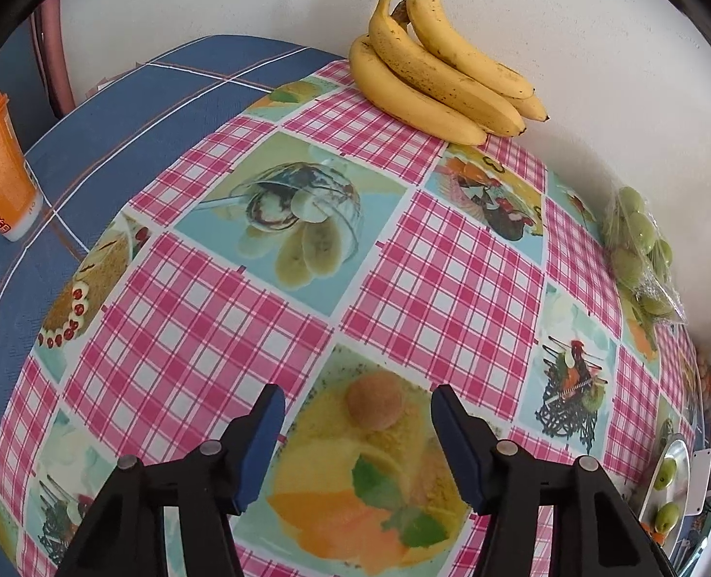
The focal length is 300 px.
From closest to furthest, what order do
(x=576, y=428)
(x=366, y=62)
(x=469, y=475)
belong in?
(x=469, y=475) < (x=576, y=428) < (x=366, y=62)

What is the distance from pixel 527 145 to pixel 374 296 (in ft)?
1.03

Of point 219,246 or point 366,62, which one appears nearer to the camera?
point 219,246

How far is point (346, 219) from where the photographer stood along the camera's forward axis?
0.615ft

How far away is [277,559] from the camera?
9.6 cm

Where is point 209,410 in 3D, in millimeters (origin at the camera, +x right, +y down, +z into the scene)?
(-71, 58, 123)

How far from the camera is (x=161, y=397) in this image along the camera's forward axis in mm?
120

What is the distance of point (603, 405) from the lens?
0.17 m

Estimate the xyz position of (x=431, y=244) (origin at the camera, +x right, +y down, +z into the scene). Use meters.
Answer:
(0.051, -0.030, 0.194)

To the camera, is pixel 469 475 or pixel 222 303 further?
pixel 222 303

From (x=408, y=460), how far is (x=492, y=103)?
0.936 ft

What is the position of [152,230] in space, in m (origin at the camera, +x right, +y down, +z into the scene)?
(-0.129, -0.040, 0.156)

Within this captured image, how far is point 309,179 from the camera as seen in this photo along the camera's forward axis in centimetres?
19.6

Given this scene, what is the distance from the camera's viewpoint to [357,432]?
134mm

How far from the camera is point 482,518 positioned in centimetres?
12.3

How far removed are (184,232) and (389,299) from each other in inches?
5.20

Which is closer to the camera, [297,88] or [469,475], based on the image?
[469,475]

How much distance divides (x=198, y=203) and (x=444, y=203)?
0.17 meters

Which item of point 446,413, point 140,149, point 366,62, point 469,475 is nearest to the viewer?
point 469,475

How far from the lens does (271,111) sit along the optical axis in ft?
0.75

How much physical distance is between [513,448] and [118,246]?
0.23 meters

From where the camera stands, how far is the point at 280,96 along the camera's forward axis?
24.2 cm

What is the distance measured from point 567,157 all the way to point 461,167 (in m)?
0.19
